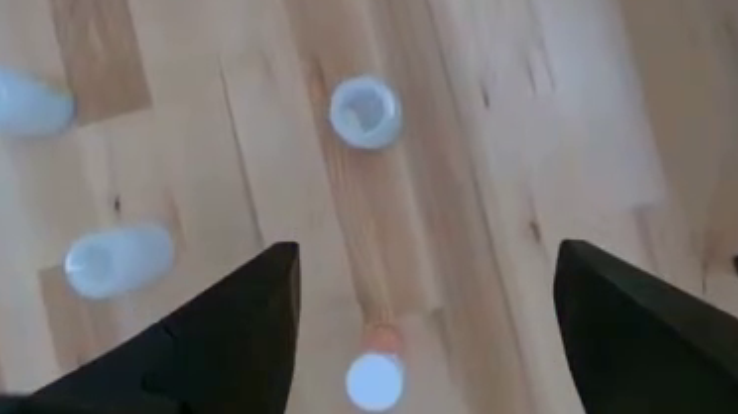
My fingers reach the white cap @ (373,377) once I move 1cm to the left, 14cm down and 14cm forward.
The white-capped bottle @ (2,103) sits 28cm from the gripper's fingertips.
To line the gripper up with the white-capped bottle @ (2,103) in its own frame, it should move 19cm to the left and 3cm down.
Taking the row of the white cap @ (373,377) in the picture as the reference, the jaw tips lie above it.
